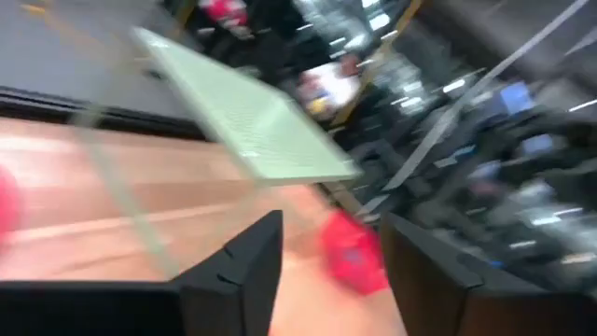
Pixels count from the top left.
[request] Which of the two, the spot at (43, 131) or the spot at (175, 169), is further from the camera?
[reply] spot at (175, 169)
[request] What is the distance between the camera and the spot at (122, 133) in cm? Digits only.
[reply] 44.3
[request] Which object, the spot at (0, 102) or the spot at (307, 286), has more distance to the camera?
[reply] spot at (307, 286)
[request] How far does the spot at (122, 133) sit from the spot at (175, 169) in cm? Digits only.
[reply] 9.1
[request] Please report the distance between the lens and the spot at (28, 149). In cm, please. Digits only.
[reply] 30.8
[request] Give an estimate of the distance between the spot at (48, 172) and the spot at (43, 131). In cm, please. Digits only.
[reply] 6.7
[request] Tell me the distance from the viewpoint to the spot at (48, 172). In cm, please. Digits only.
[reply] 30.6
